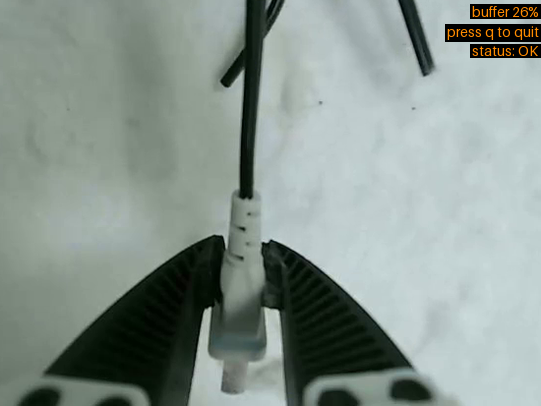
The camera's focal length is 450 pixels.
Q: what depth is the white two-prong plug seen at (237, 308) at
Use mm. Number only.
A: 118
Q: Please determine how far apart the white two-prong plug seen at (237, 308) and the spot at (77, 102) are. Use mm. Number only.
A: 81
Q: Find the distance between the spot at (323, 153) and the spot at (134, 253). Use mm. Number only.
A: 72
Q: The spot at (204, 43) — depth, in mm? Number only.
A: 133
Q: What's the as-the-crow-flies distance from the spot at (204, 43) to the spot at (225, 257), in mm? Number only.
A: 65
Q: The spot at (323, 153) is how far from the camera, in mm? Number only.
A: 144
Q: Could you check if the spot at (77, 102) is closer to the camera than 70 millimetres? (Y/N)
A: N
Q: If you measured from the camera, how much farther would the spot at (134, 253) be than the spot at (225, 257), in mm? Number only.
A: 33
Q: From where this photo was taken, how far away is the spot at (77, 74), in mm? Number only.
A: 135
